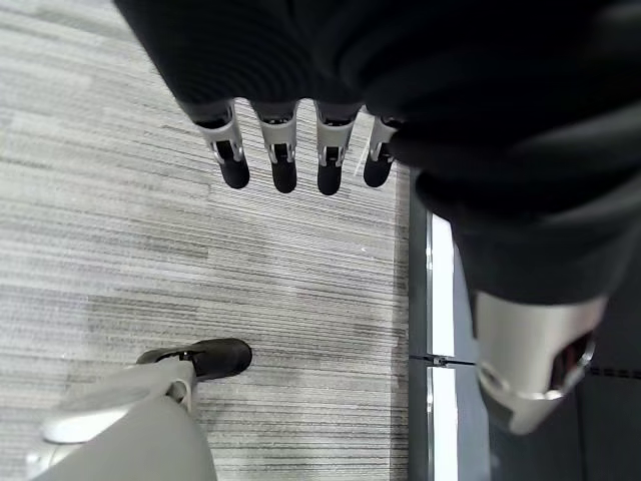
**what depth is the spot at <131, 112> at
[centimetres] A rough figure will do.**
61 centimetres.

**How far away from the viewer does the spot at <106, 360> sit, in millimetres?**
The spot at <106, 360> sits about 515 millimetres away.

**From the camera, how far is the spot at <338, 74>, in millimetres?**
About 64 millimetres from the camera.

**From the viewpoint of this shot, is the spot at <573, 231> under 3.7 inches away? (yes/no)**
yes

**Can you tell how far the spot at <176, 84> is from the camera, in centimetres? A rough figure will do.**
About 8 centimetres.

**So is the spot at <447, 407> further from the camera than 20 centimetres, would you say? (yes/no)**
yes

